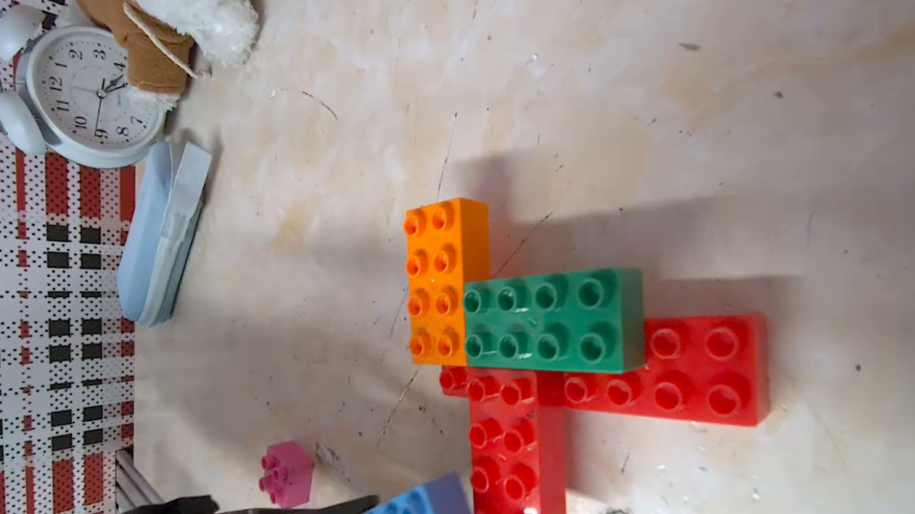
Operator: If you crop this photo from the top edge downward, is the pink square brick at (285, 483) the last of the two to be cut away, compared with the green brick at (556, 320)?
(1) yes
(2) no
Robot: (1)
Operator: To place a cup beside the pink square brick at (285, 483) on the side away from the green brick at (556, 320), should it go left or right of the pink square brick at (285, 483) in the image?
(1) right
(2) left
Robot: (2)
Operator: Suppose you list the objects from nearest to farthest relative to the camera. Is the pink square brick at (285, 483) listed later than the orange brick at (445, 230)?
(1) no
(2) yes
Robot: (2)
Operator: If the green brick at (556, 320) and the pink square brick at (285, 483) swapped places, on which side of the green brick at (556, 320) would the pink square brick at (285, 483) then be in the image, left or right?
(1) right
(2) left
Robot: (1)
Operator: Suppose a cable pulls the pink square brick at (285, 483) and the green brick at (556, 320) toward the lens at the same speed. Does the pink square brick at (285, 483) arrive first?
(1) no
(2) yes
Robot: (1)
